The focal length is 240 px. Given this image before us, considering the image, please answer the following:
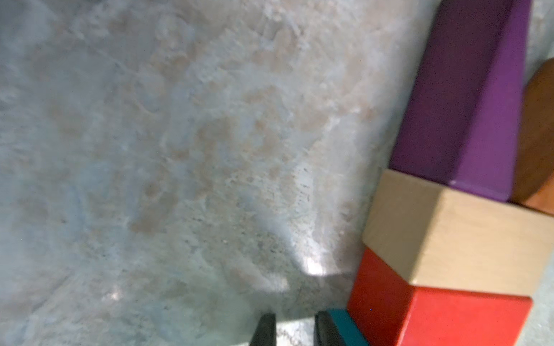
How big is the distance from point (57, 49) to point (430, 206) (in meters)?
0.107

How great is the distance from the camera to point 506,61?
61 millimetres

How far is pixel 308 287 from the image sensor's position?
0.094 meters

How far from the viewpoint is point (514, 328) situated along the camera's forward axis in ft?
0.268

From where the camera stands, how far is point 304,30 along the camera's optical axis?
7.7 centimetres

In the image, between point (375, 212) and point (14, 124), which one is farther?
point (375, 212)

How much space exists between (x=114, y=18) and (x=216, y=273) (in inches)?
2.99

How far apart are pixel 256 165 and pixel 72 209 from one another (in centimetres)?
5.4

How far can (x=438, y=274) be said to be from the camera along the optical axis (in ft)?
0.227

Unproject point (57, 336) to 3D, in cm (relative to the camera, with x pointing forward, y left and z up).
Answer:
(7.9, 7.0, -4.9)

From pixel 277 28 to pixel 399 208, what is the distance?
66 millimetres

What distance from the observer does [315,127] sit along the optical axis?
0.273 feet

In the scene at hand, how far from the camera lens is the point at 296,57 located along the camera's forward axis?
0.256 feet

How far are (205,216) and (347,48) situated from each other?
0.230ft

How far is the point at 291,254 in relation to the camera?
0.296 ft

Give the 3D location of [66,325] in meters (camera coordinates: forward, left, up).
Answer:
(0.079, 0.067, -0.046)

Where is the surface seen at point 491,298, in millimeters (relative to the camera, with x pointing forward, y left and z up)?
(76, -74, -41)

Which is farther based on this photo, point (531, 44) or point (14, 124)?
point (531, 44)

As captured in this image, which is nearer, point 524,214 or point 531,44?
point 524,214

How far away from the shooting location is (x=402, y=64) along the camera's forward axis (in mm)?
85
